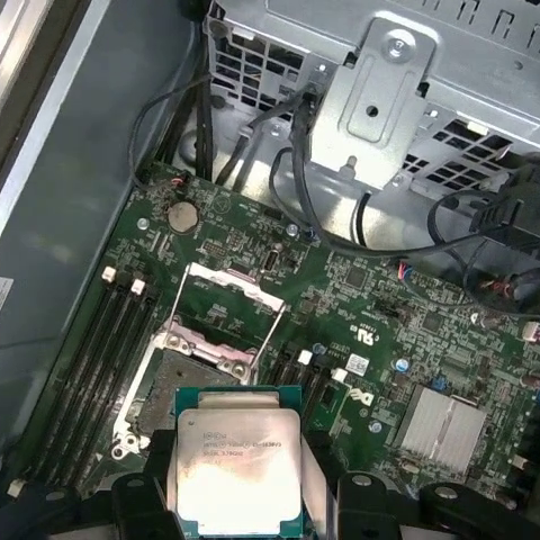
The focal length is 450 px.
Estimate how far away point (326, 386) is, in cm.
28.2
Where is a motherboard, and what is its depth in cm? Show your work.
Pixel: (210, 293)
Edges: (77, 313), (514, 493)
Size in pixels = √((514 − 77)² + (493 − 313)²) = 473 px
Real size ≈ 31.0 cm
Distance from the camera = focal length × real size / size in pixels = 450 × 31.0 / 473 = 29.5 cm
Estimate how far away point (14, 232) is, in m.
0.175
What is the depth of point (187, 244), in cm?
30.3
